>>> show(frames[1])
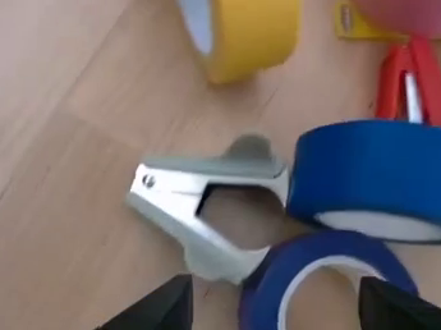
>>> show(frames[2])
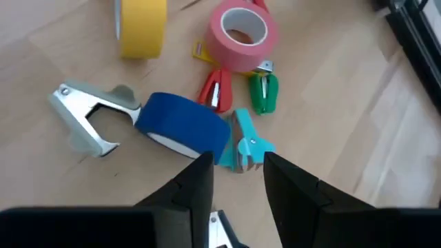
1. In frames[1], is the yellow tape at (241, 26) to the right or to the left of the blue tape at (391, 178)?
left
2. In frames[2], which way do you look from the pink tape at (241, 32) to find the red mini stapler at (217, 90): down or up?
down
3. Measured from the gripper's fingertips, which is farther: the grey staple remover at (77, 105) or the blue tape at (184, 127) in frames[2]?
the grey staple remover
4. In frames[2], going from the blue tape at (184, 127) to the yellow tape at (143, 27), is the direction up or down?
up
